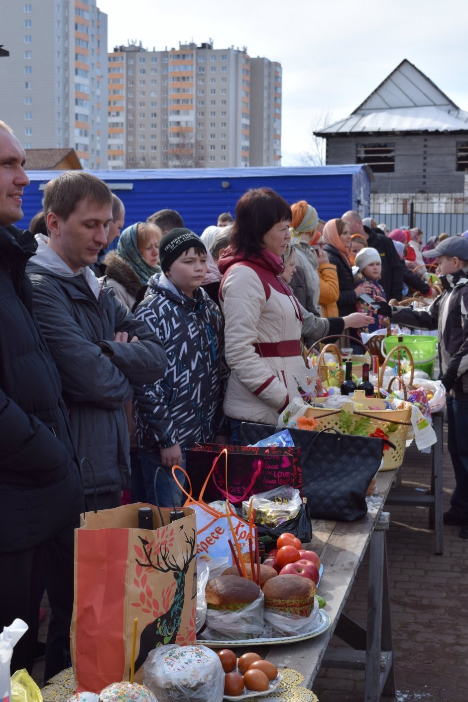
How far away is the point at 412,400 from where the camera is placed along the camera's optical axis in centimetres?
381

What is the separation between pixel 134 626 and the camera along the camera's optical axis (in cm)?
146

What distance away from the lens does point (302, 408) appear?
10.8ft

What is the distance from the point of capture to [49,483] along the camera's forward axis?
81.6 inches

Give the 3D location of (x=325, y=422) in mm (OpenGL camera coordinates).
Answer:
(386, -304, -3186)

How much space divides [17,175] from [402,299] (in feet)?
25.5

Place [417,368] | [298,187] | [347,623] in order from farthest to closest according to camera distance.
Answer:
[298,187], [417,368], [347,623]

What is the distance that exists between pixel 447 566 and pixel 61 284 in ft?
11.0

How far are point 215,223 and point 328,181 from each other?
219 centimetres

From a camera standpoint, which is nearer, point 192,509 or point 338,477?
point 192,509

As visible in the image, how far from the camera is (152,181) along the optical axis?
46.8ft

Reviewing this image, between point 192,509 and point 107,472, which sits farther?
point 107,472

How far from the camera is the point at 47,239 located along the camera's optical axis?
2.59m

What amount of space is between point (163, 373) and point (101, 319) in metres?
0.34

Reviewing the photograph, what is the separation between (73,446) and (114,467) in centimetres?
28

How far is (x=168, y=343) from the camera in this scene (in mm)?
3365

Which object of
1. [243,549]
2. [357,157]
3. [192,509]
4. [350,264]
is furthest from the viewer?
[357,157]

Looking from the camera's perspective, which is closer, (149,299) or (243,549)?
(243,549)

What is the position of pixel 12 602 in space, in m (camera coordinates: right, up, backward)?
(-0.59, -0.67, -2.01)

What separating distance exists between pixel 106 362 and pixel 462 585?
297cm

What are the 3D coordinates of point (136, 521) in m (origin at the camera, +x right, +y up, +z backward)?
(-0.22, -0.39, -1.73)

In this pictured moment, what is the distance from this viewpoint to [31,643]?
2.30m

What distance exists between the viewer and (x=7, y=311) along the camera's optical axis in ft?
6.66
